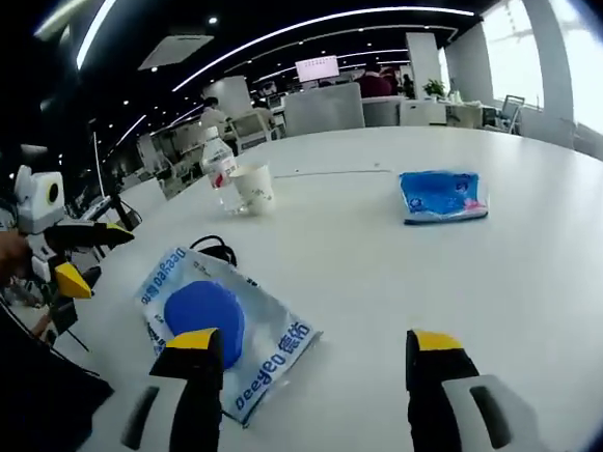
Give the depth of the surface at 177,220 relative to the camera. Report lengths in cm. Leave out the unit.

52.1

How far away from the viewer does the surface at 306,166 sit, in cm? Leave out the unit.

58.9

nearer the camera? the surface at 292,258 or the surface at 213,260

surface at 213,260

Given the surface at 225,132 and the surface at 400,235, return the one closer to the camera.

surface at 400,235

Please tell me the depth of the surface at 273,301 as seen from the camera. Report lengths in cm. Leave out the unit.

19.5

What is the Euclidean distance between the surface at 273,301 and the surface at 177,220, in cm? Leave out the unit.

45.3

